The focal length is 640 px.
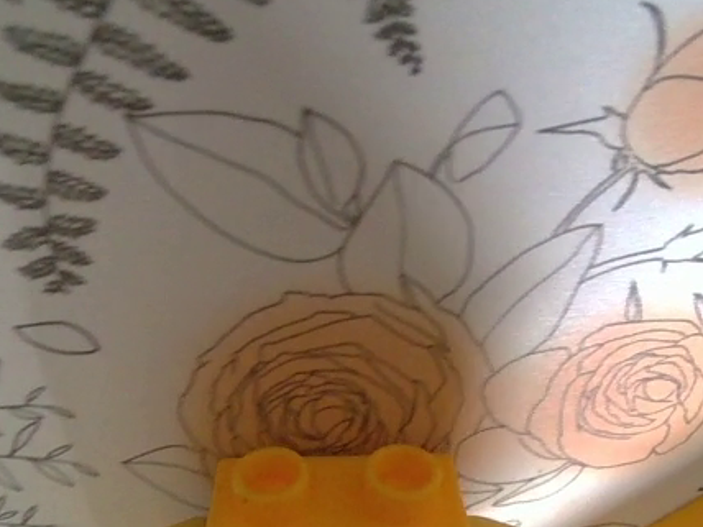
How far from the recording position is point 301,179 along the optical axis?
69 mm

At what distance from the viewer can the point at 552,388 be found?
86mm

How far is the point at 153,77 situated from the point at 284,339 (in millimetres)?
33

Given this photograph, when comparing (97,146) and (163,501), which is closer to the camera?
(97,146)

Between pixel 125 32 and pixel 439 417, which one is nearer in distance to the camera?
pixel 125 32

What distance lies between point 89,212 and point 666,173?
64 mm

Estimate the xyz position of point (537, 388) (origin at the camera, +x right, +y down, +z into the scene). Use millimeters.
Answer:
(25, 17, 86)

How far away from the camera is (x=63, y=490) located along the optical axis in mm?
85

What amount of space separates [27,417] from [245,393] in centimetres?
2.8

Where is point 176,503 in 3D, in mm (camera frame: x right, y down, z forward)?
(-25, 34, 88)

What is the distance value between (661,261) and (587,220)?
0.012m

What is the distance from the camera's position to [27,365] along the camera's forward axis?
0.075 m

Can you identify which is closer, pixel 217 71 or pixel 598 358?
pixel 217 71

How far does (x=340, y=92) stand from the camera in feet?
0.215

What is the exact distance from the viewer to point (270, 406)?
8.2cm

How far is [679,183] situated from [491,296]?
24 millimetres

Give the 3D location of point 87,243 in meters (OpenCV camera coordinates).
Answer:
(-0.029, -0.002, 0.069)

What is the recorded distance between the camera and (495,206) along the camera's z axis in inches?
2.88

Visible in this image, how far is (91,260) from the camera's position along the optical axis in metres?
0.070

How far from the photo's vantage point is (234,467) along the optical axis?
7.9 centimetres
